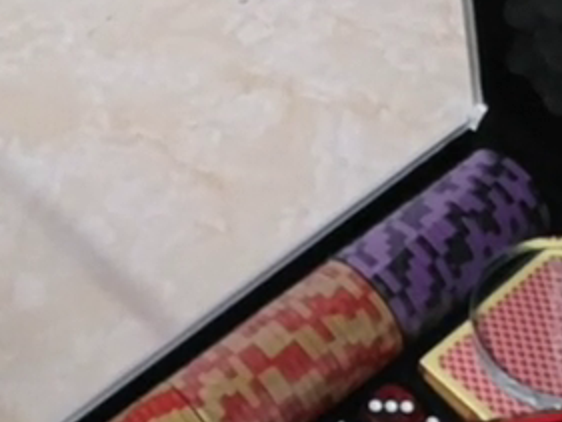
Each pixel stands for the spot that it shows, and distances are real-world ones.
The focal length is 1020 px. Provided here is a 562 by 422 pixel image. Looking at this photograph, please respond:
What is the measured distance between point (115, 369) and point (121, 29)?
0.611 ft

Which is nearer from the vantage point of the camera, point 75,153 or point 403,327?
point 403,327

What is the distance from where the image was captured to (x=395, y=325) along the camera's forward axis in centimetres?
31.5

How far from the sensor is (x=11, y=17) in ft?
1.600

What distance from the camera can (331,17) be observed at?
46.7 cm

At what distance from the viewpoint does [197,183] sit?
407 millimetres

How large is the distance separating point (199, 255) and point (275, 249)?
1.13 inches

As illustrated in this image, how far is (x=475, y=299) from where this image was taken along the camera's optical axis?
0.325 meters

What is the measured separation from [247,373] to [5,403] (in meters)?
0.102

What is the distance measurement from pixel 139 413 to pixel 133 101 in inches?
7.27

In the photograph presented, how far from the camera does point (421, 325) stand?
321 mm

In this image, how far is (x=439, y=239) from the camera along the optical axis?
0.325 meters

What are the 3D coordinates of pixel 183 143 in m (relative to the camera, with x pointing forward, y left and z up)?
(0.422, 0.041, 0.028)

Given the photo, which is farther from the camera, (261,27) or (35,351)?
(261,27)

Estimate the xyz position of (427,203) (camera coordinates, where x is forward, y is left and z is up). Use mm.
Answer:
(336, -48, 3)

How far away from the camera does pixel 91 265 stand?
1.259 ft

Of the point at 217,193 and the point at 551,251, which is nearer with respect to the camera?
the point at 551,251
